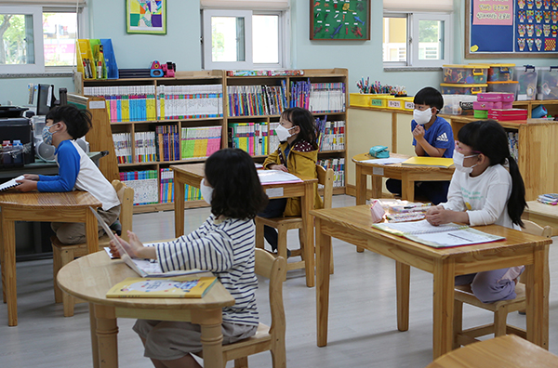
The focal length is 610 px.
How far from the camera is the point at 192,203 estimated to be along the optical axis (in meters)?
5.98

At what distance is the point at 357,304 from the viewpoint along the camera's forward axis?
3354mm

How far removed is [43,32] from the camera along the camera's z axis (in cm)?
567

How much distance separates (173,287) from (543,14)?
7178 millimetres

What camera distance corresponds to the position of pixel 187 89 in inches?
228

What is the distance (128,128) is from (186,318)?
4.34 m

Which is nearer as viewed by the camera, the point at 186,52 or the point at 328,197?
the point at 328,197

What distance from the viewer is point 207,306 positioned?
1667 millimetres

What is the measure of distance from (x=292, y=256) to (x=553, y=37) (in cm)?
548

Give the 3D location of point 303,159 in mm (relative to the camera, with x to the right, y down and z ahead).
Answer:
(155, -155, 3812)

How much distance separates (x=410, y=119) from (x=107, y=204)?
324 cm

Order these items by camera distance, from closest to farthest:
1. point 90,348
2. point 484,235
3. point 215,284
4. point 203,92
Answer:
point 215,284 < point 484,235 < point 90,348 < point 203,92

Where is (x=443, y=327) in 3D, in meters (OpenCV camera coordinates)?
(0.55, 0.48, 2.04)

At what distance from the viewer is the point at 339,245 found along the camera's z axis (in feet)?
15.1

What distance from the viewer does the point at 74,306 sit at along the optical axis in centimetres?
335

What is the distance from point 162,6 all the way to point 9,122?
2522mm

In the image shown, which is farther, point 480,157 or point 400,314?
point 400,314

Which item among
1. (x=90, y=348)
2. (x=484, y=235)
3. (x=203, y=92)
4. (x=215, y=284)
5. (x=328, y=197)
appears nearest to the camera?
(x=215, y=284)

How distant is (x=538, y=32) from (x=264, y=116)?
383 centimetres

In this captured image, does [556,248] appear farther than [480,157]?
Yes

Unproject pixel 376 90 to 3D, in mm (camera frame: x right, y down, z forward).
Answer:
(1017, -978, 6340)

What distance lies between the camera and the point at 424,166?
3.84 meters

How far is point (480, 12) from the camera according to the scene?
7164 mm
